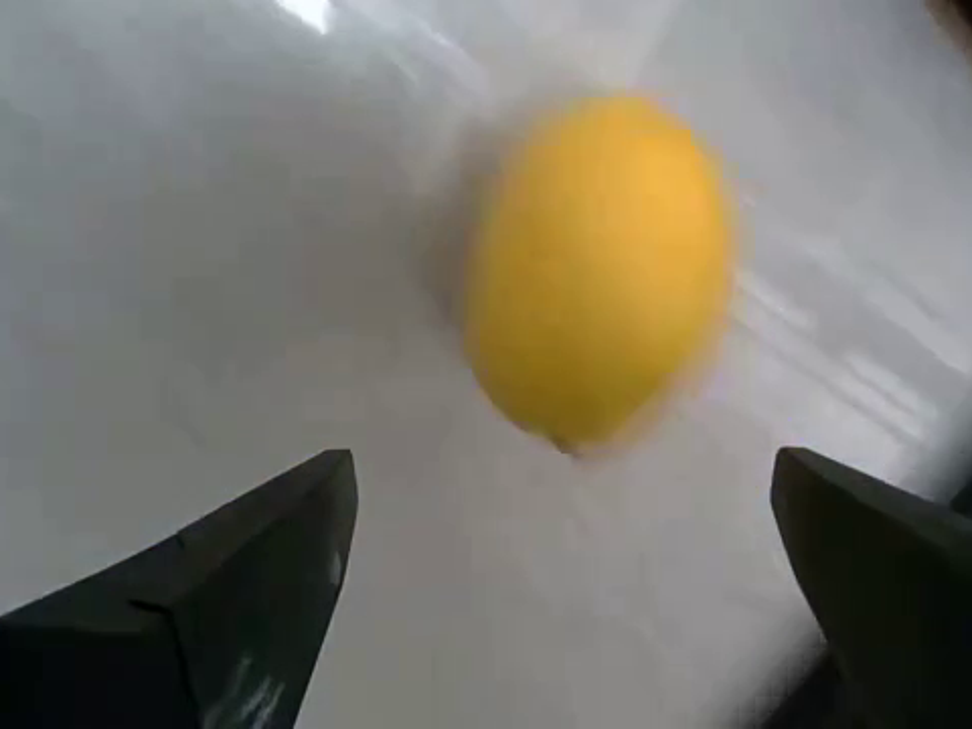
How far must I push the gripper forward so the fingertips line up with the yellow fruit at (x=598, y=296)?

Approx. 1.2 cm.

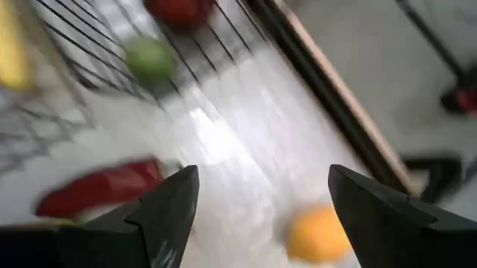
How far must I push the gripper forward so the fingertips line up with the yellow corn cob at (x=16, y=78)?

Approx. 14.4 cm.

